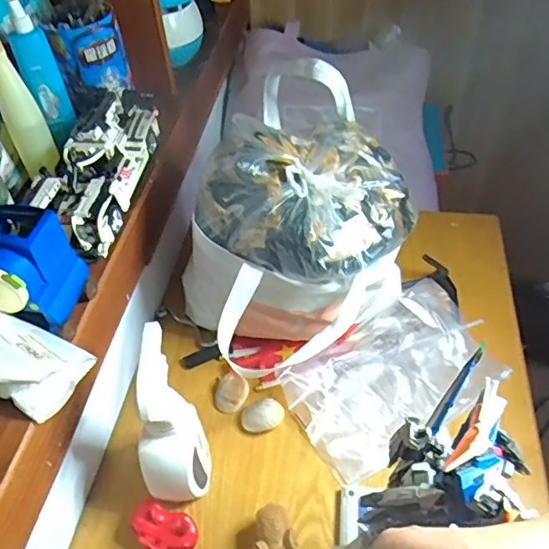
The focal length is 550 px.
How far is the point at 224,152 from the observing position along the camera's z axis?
2.079 feet

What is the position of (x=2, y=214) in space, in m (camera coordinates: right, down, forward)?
(-0.262, -0.057, 0.531)

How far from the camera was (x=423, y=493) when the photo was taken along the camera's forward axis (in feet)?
1.158

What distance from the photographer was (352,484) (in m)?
0.646

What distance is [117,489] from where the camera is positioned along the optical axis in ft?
2.160

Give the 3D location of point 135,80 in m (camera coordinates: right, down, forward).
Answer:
(-0.208, -0.289, 0.826)

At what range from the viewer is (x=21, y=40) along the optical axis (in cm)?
64.0

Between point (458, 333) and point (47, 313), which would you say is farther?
point (458, 333)

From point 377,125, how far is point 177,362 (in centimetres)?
60.0

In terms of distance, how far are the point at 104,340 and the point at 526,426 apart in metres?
0.526

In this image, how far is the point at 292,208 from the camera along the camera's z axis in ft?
1.948

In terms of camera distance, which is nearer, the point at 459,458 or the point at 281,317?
the point at 459,458

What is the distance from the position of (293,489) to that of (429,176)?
72.6cm

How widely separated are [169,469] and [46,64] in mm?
493

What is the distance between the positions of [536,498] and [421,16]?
3.323 feet

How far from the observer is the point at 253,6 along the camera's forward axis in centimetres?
118.2

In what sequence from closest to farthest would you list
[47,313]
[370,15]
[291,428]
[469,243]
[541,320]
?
[47,313]
[291,428]
[469,243]
[370,15]
[541,320]

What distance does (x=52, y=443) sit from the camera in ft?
1.733

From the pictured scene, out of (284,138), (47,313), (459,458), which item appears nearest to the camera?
(459,458)

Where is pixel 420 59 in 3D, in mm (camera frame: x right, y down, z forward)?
(302, -446, 1145)

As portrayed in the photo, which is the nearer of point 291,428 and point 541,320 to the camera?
point 291,428

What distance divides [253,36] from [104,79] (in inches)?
16.41

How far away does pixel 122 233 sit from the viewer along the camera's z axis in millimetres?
655
